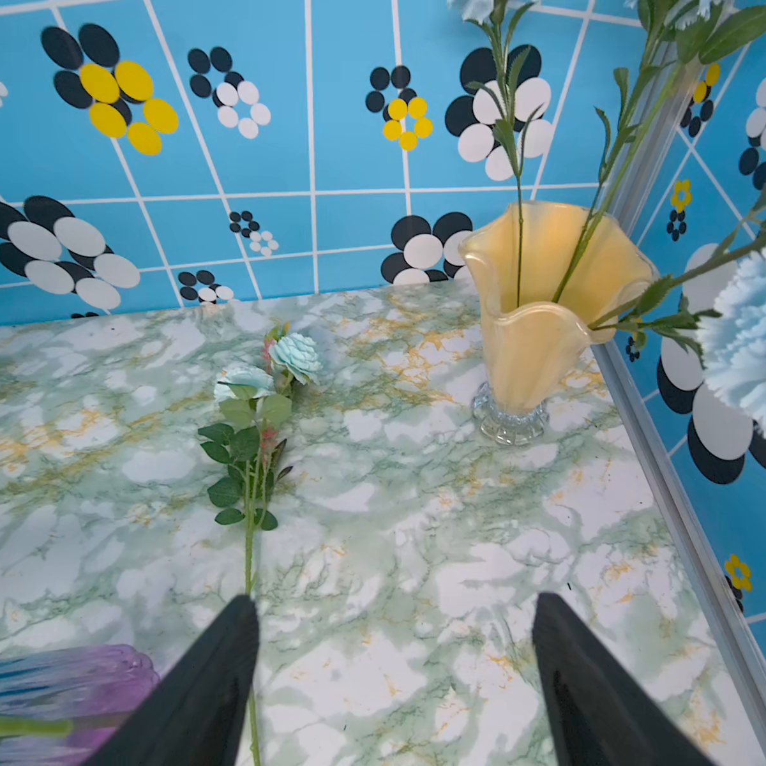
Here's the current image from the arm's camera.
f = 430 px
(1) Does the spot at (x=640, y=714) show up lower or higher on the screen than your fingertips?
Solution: Lower
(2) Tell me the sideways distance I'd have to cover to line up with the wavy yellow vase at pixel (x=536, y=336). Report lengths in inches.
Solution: Right 4.6 in
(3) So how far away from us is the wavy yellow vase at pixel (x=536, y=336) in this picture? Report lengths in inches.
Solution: About 13.3 in
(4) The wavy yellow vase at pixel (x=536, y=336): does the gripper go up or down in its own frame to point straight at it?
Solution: Down
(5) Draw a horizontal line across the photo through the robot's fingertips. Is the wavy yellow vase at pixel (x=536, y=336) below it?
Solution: No
